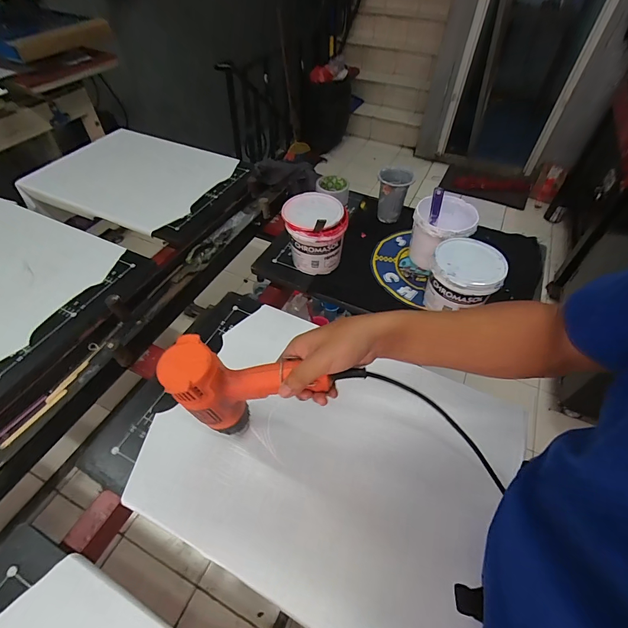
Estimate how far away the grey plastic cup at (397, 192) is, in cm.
86.9
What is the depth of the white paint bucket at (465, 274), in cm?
68.4
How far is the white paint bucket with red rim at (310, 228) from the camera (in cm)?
77.0
